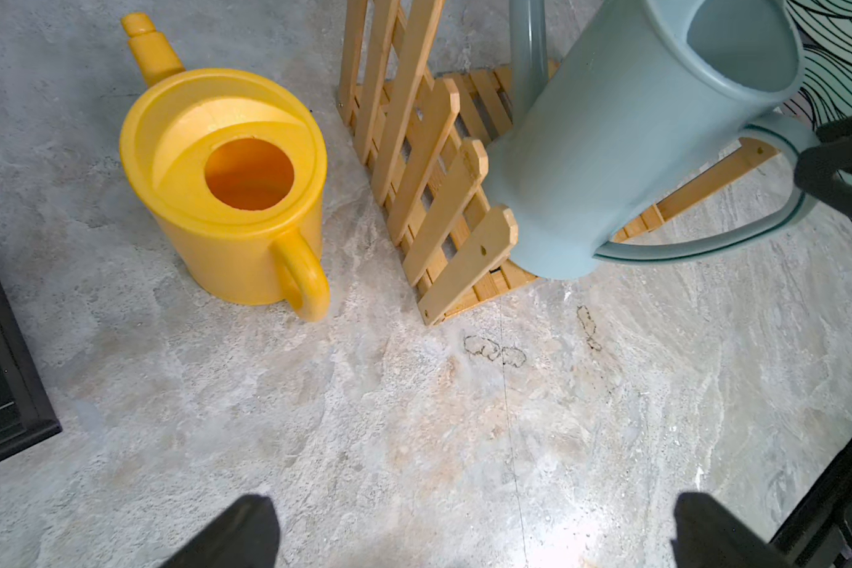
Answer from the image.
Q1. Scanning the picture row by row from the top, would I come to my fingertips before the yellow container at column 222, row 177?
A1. no

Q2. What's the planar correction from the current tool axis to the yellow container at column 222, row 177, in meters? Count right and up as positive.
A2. (-0.136, 0.033)

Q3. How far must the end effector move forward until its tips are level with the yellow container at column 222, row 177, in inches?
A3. 6.4

